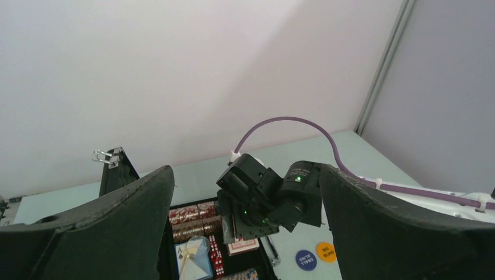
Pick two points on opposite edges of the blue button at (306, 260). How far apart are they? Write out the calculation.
Actual span ≈ 4.9 cm
Endpoints: (295, 260), (316, 260)
Span in pixels = 316 − 295 = 21 px
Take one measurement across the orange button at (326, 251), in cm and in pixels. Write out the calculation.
Actual span ≈ 4.3 cm
Endpoints: (324, 242), (328, 261)
Span in pixels = √((328 − 324)² + (261 − 242)²) = 19 px
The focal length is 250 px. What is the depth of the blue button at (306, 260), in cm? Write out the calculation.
Depth = focal length × actual span ÷ span in pixels = 250 × 4.9 ÷ 21 = 58.3 cm
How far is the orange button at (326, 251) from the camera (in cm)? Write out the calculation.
Depth = focal length × actual span ÷ span in pixels = 250 × 4.3 ÷ 19 = 56.6 cm
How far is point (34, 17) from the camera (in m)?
0.462
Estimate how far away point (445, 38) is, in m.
0.695
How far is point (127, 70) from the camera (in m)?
0.576
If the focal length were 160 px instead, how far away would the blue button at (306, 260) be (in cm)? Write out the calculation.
Depth = focal length × actual span ÷ span in pixels = 160 × 4.9 ÷ 21 = 37.3 cm
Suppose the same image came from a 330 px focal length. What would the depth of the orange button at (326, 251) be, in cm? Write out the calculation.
Depth = focal length × actual span ÷ span in pixels = 330 × 4.3 ÷ 19 = 74.7 cm
